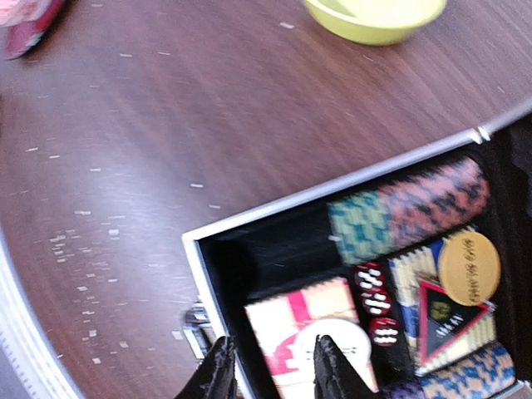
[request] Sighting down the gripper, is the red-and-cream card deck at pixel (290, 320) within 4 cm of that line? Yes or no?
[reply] No
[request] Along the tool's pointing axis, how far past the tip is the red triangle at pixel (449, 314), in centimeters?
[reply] 3.7
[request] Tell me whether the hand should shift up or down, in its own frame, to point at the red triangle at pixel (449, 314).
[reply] down
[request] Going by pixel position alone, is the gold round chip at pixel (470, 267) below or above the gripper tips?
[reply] Above
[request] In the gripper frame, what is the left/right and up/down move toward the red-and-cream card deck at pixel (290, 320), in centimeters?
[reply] right 1.1 / down 5.1
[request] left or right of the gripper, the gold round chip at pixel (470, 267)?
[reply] right
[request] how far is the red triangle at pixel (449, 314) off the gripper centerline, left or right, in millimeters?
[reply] right 109
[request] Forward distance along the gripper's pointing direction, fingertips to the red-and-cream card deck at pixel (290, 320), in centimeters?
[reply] 5.9
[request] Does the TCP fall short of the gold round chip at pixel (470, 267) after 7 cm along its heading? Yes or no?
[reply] No
